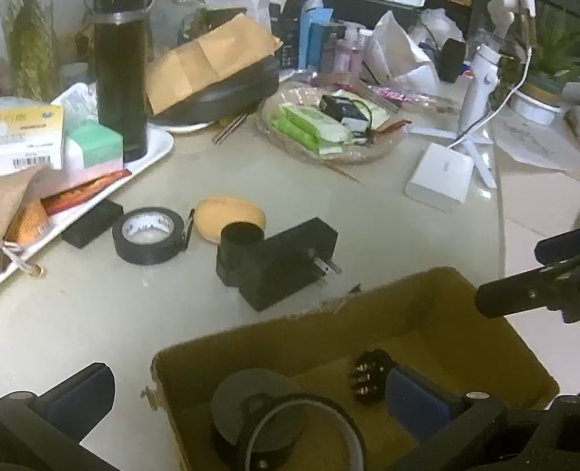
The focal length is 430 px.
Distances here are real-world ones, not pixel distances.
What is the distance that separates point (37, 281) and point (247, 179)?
0.927 ft

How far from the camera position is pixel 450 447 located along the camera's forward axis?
0.235 ft

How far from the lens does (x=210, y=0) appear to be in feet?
2.54

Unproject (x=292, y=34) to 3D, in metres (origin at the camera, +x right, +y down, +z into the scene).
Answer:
(0.013, -0.429, 0.838)

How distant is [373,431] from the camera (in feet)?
0.92

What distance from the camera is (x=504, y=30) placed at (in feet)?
1.98

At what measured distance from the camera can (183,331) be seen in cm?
33.8

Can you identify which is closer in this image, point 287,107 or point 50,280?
point 50,280

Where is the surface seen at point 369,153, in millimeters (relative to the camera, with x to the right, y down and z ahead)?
(118, -122, 613)

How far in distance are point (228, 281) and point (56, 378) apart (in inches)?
6.84

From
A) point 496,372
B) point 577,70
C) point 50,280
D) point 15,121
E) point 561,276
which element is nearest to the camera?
point 561,276

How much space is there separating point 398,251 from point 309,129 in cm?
21.7

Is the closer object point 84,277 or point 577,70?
point 84,277

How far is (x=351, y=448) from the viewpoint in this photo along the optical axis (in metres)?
0.24

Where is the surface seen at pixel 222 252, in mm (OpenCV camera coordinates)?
(-59, 14, 371)

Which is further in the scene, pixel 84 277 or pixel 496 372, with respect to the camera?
pixel 84 277

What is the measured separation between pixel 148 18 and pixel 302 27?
459mm

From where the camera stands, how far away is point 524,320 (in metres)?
1.09

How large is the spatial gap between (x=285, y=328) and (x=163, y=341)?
0.12 m

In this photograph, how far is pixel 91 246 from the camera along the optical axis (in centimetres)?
40.5

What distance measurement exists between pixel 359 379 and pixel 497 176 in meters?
0.52

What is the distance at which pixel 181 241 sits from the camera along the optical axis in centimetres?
40.6

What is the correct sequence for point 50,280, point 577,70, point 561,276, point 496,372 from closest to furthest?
point 561,276
point 496,372
point 50,280
point 577,70
